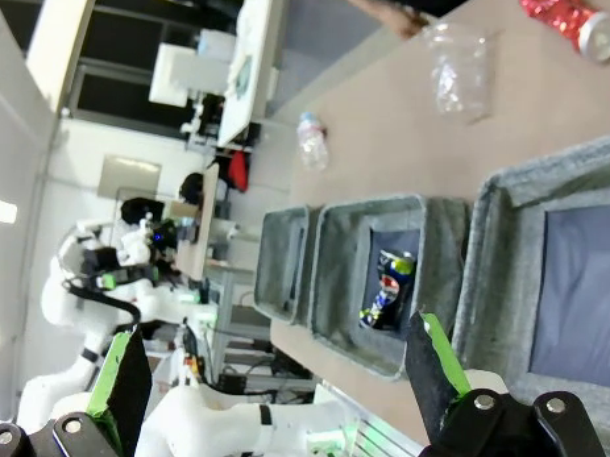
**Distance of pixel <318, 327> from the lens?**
30.3 in or so.

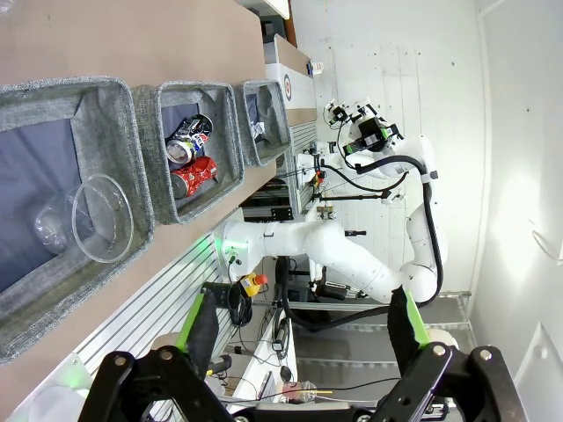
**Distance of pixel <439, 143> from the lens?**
136.7 in or so.

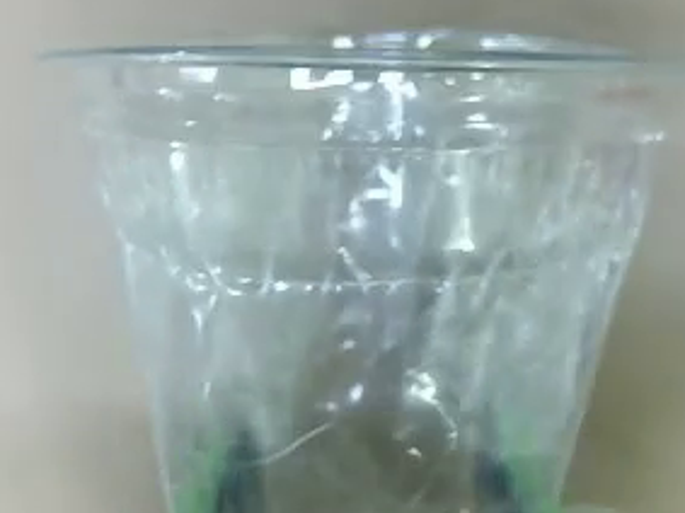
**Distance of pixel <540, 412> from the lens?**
5.7 in or so.

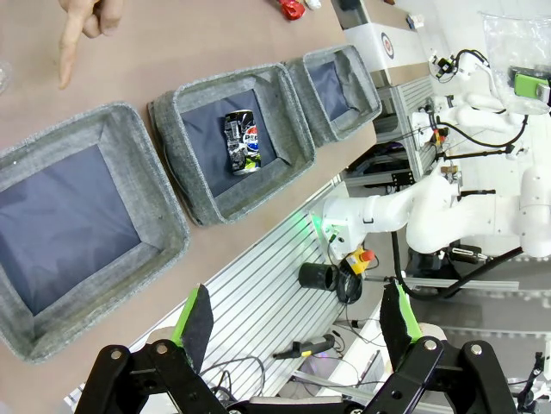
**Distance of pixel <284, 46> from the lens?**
27.3 in or so.

